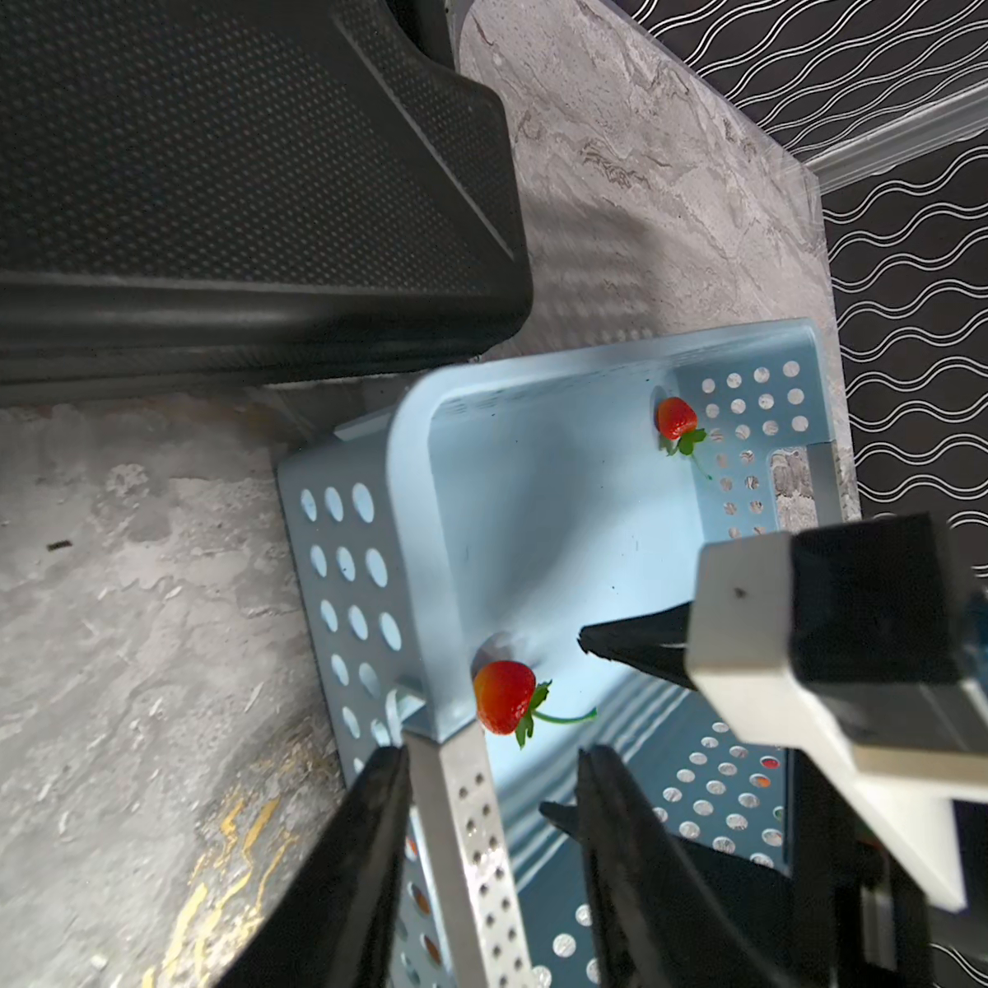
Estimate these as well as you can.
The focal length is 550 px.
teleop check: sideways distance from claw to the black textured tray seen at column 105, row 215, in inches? 2.6in to the left
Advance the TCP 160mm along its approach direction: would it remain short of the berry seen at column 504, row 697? no
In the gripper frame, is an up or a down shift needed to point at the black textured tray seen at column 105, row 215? up
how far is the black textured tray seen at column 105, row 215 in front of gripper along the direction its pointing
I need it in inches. approximately 1.4in
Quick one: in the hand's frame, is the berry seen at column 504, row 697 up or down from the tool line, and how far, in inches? 3.3in down
